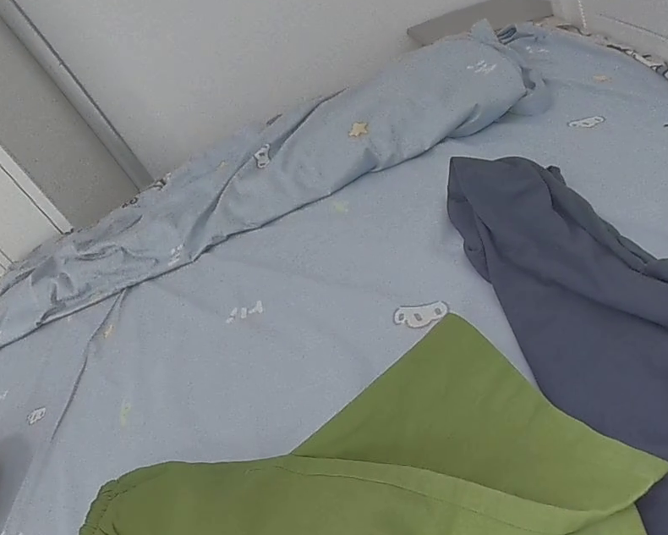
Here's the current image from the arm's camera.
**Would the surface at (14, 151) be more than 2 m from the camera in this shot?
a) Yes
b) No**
b

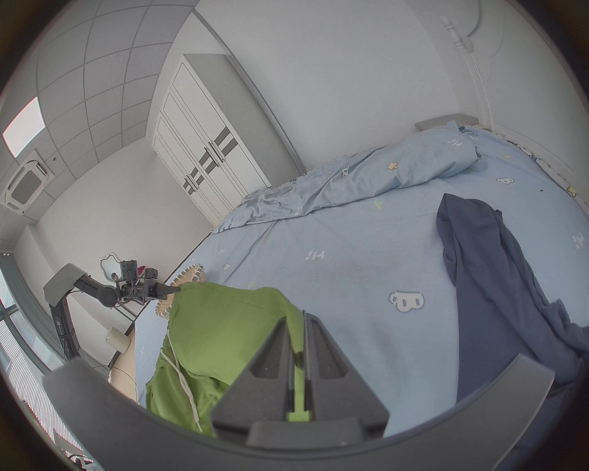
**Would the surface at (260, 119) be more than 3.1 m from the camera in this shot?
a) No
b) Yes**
a

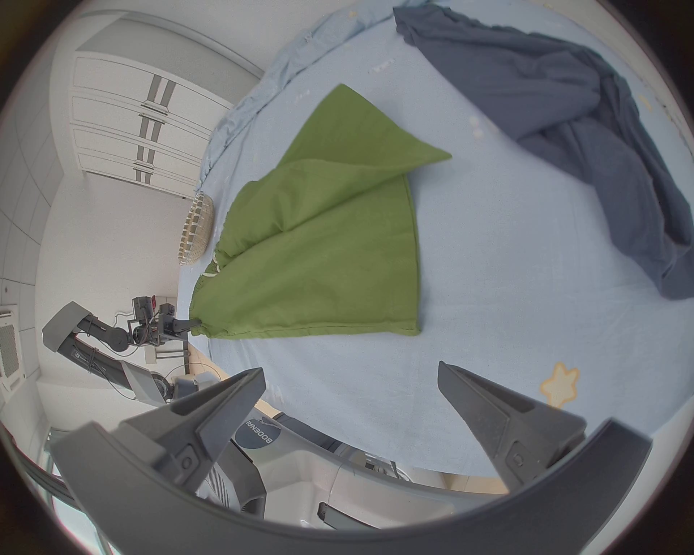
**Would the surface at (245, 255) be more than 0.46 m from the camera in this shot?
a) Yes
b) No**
b

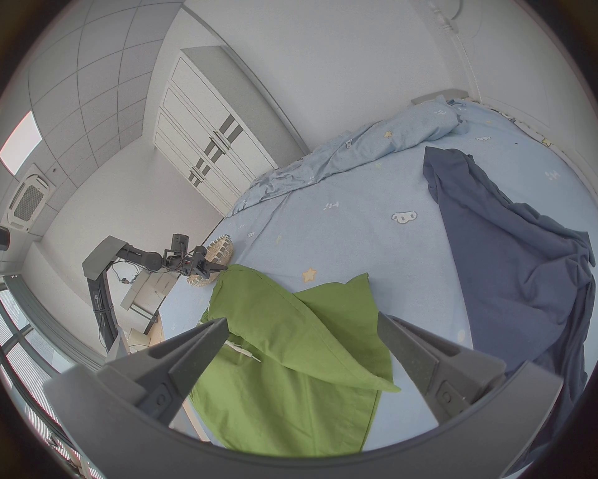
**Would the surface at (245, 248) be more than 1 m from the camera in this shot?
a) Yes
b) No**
b

